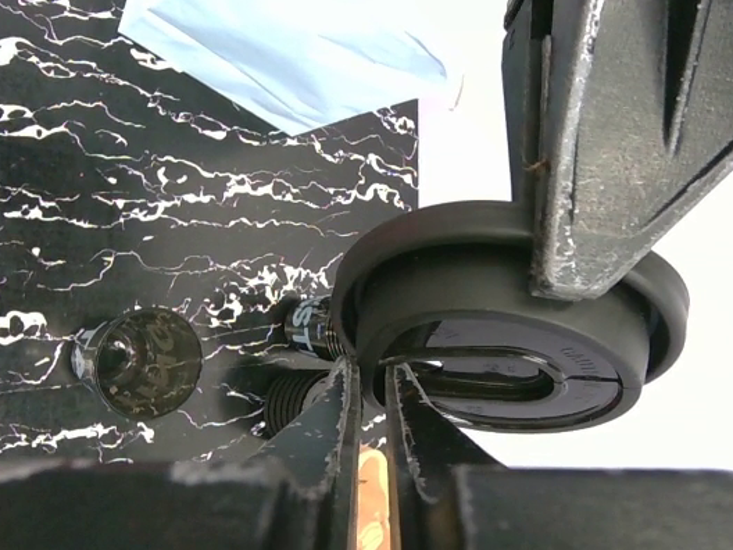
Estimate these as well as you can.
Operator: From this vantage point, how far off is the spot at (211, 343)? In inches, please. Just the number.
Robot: 22.2
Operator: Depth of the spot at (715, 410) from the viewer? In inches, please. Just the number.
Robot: 21.2
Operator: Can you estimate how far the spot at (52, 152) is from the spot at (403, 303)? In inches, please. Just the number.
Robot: 17.7
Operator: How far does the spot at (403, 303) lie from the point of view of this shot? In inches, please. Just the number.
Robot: 4.8
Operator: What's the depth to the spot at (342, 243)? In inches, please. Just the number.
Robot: 27.7
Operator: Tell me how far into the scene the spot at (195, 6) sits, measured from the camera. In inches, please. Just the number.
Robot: 17.4
